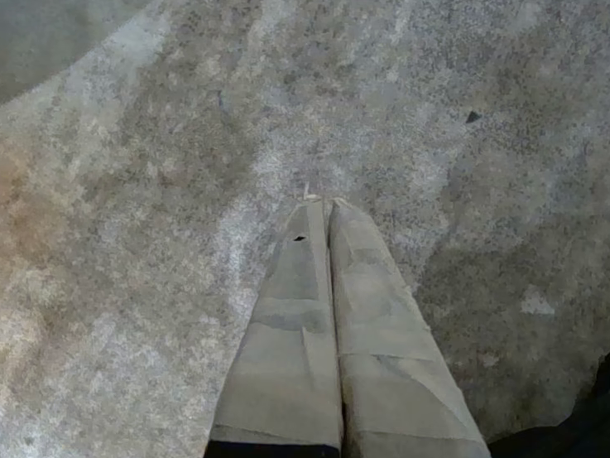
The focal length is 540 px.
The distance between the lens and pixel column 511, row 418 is 55 cm.
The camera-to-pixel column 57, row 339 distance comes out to 53 cm.
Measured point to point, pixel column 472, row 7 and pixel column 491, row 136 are 12 cm apart.
